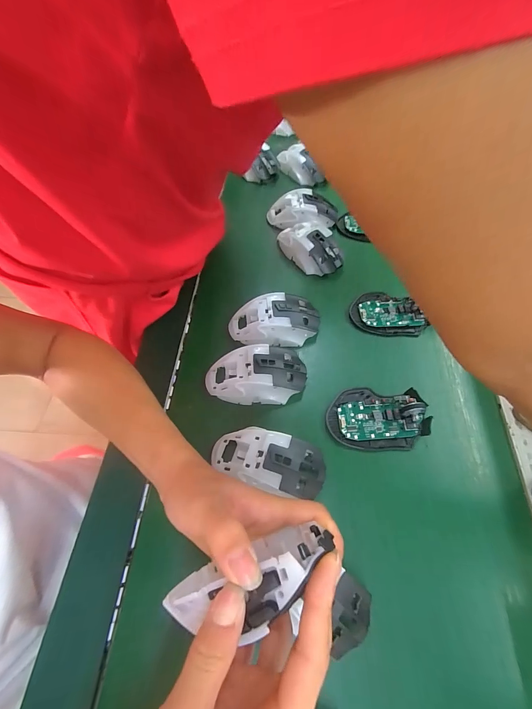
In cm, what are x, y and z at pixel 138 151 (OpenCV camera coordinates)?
(-8.4, -13.5, 22.4)

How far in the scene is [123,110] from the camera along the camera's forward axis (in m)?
0.195

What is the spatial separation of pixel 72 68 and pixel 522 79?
20.2cm

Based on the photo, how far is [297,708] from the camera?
12.5 cm

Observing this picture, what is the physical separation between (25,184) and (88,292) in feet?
0.403

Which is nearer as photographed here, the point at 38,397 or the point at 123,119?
the point at 123,119

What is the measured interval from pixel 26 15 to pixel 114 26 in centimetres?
3.9

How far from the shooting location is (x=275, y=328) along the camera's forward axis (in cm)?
37.6

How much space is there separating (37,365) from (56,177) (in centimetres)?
17.8

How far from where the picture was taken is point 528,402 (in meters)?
0.140

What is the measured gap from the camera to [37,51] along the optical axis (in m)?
0.167

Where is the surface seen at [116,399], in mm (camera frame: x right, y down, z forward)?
(-134, 44, 282)

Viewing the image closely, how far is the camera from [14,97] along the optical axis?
185 mm

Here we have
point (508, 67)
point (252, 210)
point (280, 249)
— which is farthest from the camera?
point (252, 210)

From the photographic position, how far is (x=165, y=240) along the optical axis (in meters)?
0.315

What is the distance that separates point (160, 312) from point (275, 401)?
19.3 cm

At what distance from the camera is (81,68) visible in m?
0.173

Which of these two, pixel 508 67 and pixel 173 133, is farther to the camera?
pixel 173 133

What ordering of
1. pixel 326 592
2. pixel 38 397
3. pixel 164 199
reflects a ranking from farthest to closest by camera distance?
pixel 38 397 > pixel 164 199 > pixel 326 592

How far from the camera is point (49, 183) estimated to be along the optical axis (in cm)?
22.5

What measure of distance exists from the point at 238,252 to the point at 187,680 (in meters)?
0.506

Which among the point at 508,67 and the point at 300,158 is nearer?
the point at 508,67

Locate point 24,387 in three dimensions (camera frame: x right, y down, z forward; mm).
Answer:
(-844, 133, 1128)
